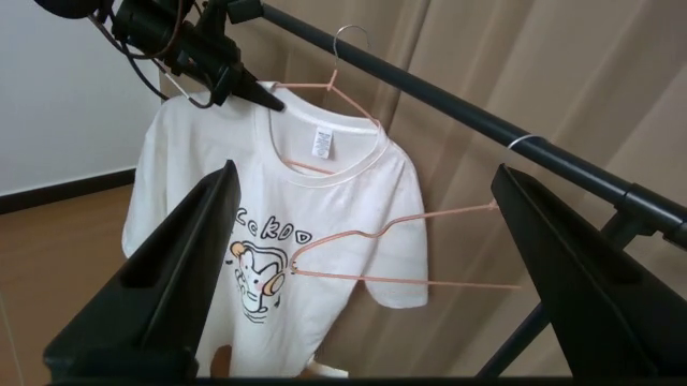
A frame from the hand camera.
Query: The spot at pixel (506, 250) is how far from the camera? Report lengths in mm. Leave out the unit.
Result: 650
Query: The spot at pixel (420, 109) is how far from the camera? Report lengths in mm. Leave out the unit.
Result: 695
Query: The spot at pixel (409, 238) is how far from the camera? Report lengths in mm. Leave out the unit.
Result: 665
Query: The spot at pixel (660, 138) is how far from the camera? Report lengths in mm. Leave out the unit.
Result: 442
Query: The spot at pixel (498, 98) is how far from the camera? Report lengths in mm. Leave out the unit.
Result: 580
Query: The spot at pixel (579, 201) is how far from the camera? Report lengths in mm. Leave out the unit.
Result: 523
